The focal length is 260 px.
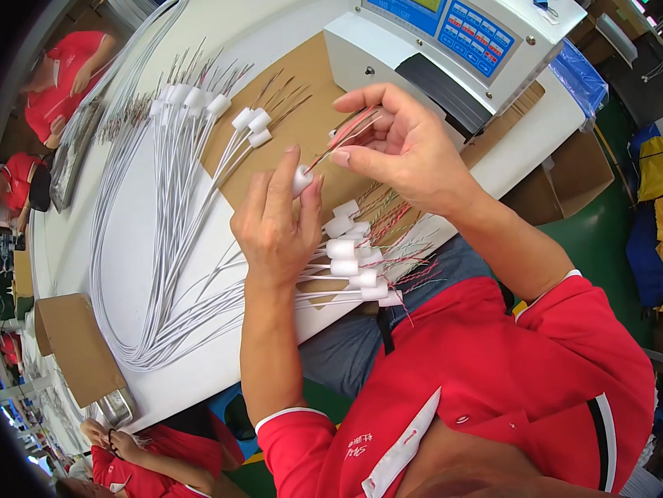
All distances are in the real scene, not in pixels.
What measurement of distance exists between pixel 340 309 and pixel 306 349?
19.0cm

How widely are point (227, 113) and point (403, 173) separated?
1.204ft

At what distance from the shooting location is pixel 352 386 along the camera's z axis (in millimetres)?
485

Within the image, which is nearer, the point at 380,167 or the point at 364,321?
the point at 380,167

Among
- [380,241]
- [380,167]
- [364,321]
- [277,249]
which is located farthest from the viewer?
[364,321]

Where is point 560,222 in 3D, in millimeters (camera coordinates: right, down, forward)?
(964, -107, 747)

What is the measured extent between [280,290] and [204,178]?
0.26 metres

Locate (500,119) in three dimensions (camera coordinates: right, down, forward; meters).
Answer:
(0.273, -0.215, 0.311)

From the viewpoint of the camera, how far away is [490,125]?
1.026 feet

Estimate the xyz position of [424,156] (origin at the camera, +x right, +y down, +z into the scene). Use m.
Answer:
(0.069, -0.069, 0.173)

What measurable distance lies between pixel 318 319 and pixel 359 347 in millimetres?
193

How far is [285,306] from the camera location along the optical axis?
0.935 ft

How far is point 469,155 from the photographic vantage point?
0.32 metres

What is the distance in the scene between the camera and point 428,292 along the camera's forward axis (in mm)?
457

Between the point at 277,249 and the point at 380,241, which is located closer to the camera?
the point at 277,249

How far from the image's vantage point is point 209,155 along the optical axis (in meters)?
0.39

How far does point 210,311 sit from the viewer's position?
373 millimetres

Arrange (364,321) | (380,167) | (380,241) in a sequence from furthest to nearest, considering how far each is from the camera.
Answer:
(364,321) > (380,241) > (380,167)

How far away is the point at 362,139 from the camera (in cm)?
22.0

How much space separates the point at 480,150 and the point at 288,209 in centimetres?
30.5

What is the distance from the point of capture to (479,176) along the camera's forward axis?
326 mm

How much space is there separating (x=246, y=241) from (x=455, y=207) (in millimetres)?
182
